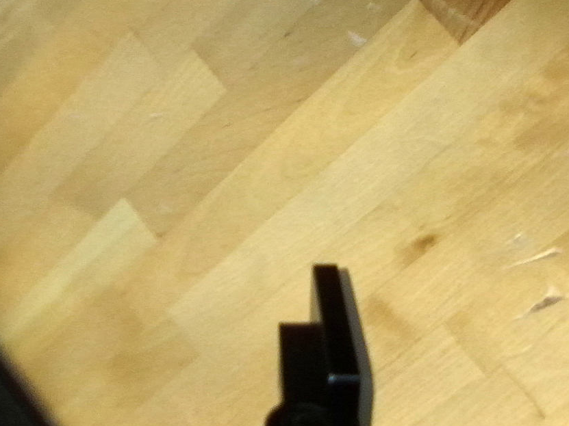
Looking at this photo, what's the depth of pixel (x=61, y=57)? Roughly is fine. Approximately 0.35 metres.
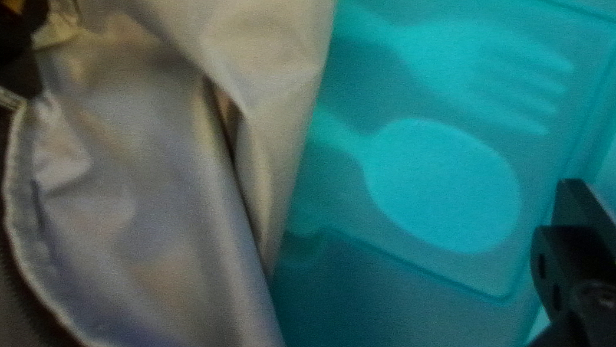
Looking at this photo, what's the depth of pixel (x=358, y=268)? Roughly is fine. Approximately 0.20 metres.
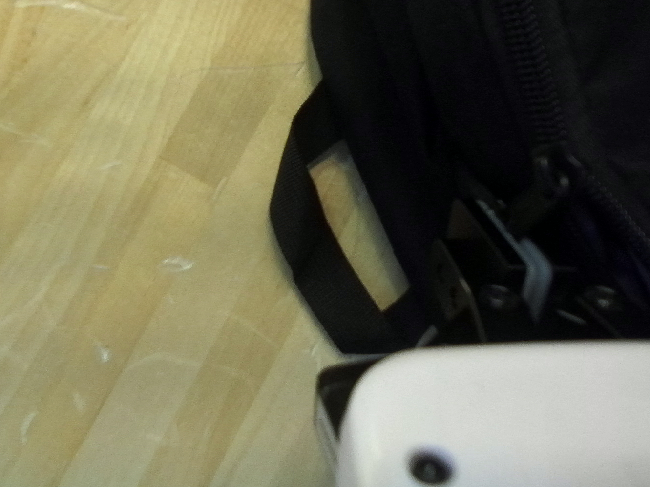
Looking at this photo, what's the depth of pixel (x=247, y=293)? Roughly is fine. Approximately 0.22 metres.
